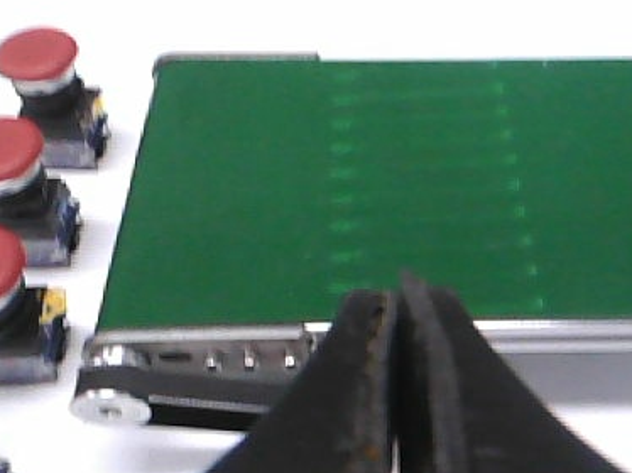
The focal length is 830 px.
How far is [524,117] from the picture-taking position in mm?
365

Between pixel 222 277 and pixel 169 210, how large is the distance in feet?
0.135

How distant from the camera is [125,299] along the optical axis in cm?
31.8

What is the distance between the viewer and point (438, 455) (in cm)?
8.0

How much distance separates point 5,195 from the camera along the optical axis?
36.4cm

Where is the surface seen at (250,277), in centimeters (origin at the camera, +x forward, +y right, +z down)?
(32.2, -2.4, 1.5)

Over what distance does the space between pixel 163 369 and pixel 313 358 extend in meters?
0.227

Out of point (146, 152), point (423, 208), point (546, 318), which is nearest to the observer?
point (546, 318)

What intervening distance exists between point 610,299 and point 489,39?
23.8cm

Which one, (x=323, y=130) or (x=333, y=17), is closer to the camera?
(x=323, y=130)

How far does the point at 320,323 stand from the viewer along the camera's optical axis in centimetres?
31.9

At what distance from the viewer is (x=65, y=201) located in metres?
0.398

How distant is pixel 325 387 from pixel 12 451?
0.303 m

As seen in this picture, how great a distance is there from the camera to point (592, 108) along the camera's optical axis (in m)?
0.367

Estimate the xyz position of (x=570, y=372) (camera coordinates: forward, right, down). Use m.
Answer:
(0.367, 0.113, 0.060)

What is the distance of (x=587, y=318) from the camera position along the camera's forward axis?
0.999 feet

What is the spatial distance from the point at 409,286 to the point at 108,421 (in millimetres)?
214

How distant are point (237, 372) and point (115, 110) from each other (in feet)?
0.695

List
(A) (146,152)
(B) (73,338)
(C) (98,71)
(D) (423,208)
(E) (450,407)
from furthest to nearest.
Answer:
(C) (98,71), (B) (73,338), (A) (146,152), (D) (423,208), (E) (450,407)

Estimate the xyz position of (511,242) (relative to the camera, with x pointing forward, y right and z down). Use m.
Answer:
(0.326, 0.077, 0.003)

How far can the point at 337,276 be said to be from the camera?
32.1 cm

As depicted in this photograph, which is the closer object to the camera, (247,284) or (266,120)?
(247,284)

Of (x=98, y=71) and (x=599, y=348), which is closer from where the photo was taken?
(x=599, y=348)
